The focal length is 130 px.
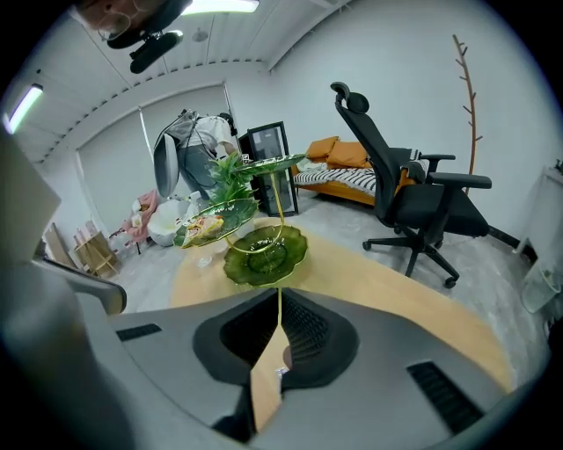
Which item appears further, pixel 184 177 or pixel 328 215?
pixel 328 215

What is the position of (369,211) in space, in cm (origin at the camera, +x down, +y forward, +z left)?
(-12.8, 130.9, -98.8)

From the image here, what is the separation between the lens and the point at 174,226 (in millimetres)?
1744

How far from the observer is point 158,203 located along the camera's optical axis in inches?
75.02

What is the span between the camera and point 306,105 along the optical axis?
181.2cm

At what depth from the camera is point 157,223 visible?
1.632 meters

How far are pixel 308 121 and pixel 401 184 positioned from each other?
1982 mm

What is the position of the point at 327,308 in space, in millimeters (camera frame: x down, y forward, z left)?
(50, 67, -28)

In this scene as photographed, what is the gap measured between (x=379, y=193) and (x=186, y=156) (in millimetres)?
1377

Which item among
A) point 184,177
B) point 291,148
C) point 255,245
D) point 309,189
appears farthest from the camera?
point 291,148

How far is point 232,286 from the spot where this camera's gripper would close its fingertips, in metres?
0.271

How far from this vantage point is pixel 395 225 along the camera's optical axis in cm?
57.3

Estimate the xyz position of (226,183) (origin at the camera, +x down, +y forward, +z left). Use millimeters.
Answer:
(-143, 450, 193)

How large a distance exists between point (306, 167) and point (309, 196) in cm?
46.7

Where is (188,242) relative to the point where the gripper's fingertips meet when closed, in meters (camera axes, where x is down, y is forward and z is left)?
(-0.019, 0.096, 0.152)

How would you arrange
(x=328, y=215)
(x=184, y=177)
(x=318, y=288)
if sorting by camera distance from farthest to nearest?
(x=328, y=215)
(x=184, y=177)
(x=318, y=288)

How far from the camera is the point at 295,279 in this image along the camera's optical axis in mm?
306

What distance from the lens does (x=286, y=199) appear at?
1627mm

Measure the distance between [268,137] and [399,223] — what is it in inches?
53.47

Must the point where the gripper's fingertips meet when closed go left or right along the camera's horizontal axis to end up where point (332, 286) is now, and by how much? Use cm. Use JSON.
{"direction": "right", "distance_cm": 12.2}

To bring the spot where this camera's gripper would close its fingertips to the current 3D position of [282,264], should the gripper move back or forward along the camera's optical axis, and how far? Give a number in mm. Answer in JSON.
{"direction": "forward", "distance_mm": 233}

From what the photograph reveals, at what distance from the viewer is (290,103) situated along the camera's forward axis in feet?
6.739

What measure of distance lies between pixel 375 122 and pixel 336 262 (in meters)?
1.866

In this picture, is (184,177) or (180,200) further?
(180,200)

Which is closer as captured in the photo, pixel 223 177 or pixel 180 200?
pixel 223 177

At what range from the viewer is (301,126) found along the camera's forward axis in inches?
84.77

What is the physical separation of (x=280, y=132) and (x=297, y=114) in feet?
4.748
